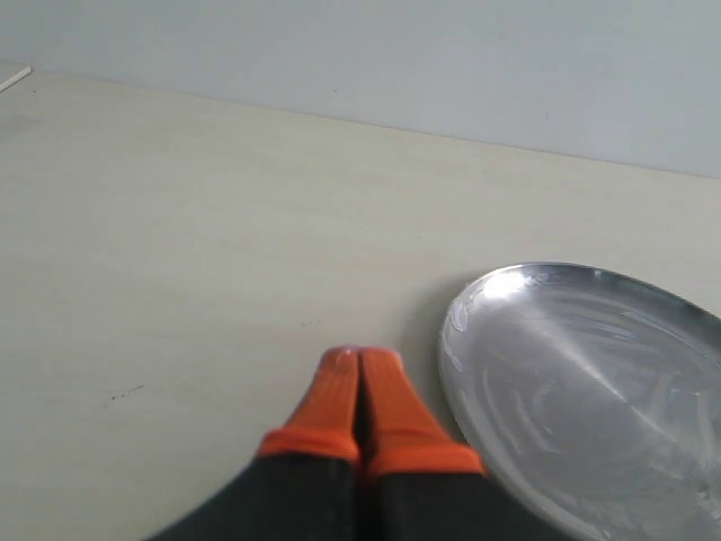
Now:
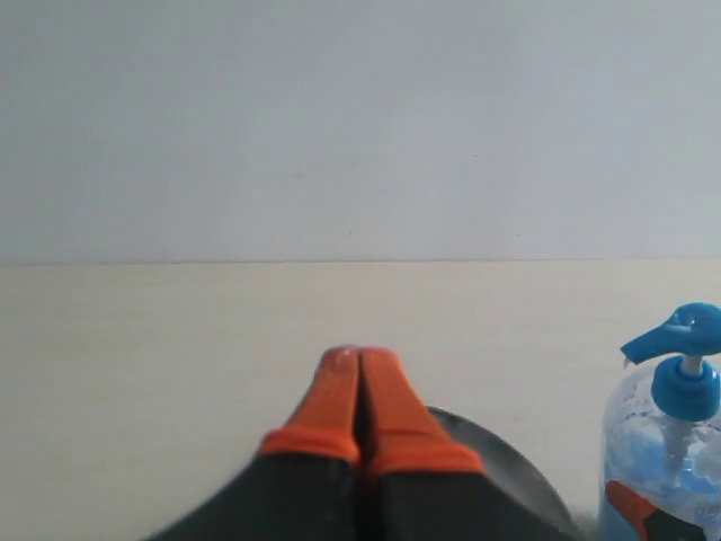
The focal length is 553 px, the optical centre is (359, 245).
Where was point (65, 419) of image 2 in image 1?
[251, 215]
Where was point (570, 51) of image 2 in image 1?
out of view
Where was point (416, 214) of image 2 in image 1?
[629, 104]
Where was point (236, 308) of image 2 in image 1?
[416, 166]
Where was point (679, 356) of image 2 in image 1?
out of view
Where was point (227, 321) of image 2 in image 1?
[407, 175]
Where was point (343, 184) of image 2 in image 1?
[552, 52]
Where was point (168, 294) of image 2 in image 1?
[349, 144]
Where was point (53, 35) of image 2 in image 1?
out of view
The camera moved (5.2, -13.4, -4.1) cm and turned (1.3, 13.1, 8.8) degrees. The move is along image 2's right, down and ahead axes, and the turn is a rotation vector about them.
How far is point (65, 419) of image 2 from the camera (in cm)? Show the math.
In image 1: (251, 215)
Lens distortion: small
With the camera's turn undone = (251, 215) rotated by (-1.3, -13.1, -8.8) degrees = (109, 254)
Parallax in y = 254 - 419 = -165 px
Pixels from centre = 254 - 245 = 9 px
Depth = (focal length * move down - pixels from centre * move ahead) / parallax = (553 * (-13.4) - 9 * (-4.1)) / (-165) = (-7410.2 - (-36.9)) / (-165) = -7373.3 / (-165) = 44.7 cm
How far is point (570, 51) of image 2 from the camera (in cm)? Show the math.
In image 1: out of view, so can't triangulate
Estimated depth: about 63.4 cm
